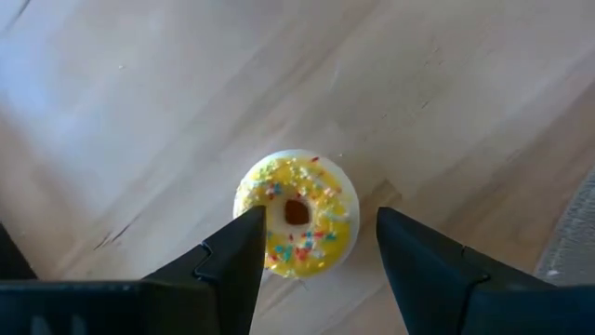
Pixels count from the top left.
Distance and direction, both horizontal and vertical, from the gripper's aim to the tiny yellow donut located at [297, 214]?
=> 1.1 cm to the left and 0.3 cm up.
